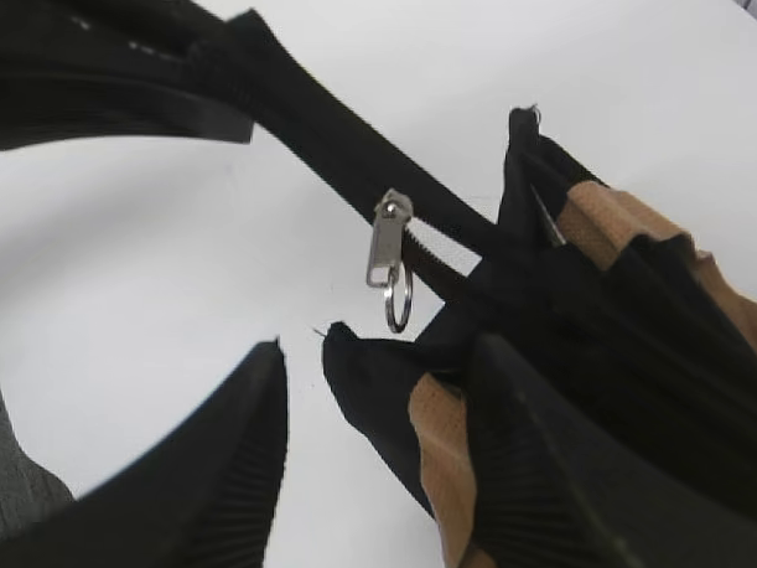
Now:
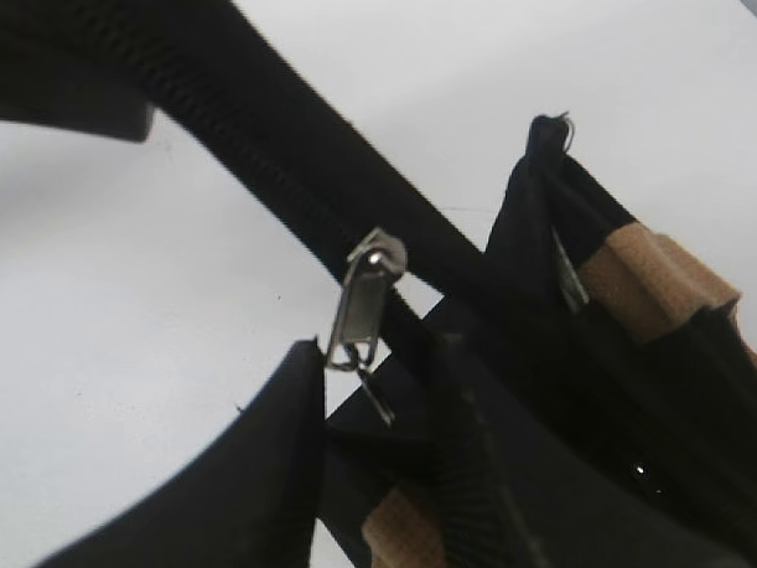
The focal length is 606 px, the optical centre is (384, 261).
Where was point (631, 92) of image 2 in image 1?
[630, 85]
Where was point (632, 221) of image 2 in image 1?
[588, 179]
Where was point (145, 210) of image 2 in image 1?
[221, 223]
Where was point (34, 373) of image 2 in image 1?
[143, 363]
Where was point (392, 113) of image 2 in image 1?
[421, 123]
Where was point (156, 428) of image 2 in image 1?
hidden
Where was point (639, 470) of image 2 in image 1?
[599, 354]
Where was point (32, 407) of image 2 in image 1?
[144, 390]
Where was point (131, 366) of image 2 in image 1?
[220, 351]
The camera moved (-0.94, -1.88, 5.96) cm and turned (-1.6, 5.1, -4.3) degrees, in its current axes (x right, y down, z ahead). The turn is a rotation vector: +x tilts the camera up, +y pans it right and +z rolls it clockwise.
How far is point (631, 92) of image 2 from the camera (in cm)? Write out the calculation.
Same point in image 1: (630, 85)
Lens distortion: small
Without the rotation = (630, 85) rotated by (1.6, -5.1, 4.3) degrees = (584, 89)
Shift in x = 584 - 631 = -47 px
Pixels from centre = 584 - 384 = 200 px
Depth = (focal length * move right - pixels from centre * move ahead) / shift = (606 * (-0.94) - 200 * 5.96) / (-47) = (-569.64 - 1192) / (-47) = -1761.64 / (-47) = 37.5 cm
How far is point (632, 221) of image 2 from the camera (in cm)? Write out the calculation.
Same point in image 1: (588, 179)
Lens distortion: small
Without the rotation = (588, 179) rotated by (1.6, -5.1, 4.3) degrees = (536, 177)
Shift in x = 536 - 632 = -96 px
Pixels from centre = 536 - 384 = 152 px
Depth = (focal length * move right - pixels from centre * move ahead) / shift = (606 * (-0.94) - 152 * 5.96) / (-96) = (-569.64 - 905.92) / (-96) = -1475.56 / (-96) = 15.4 cm
